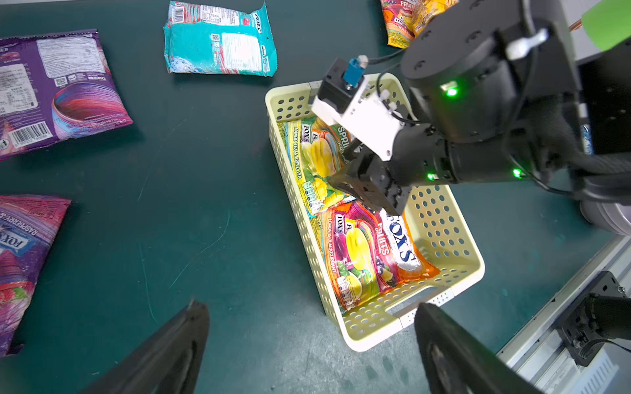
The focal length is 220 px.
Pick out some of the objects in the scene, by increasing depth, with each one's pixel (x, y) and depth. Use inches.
1. teal snack package: [202, 39], 13.4 in
2. colorful candy bag: [398, 14], 17.8 in

